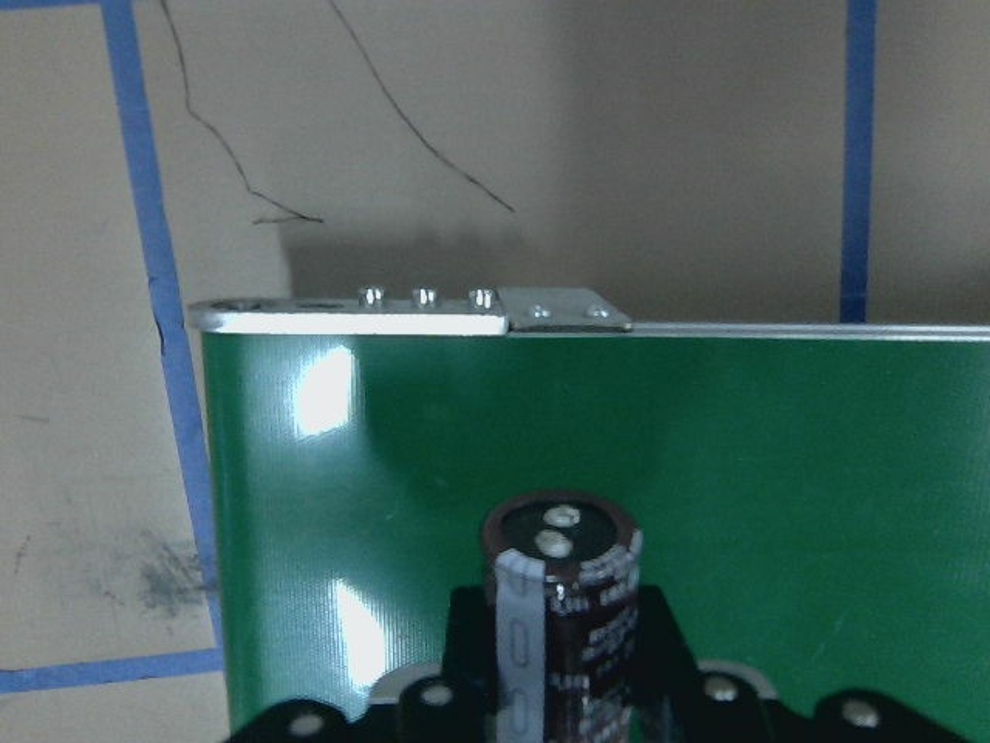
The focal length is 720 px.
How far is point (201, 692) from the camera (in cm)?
28.1
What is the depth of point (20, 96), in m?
0.230
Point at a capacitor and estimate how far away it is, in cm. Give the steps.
Position in the image: (562, 548)
Edge pixels: (495, 616), (636, 616)
Size in pixels = 636 - 495 = 141 px
Real size ≈ 2.8 cm
Depth = focal length × real size / size in pixels = 720 × 2.8 / 141 = 14.3 cm
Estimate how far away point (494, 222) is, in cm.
24.7
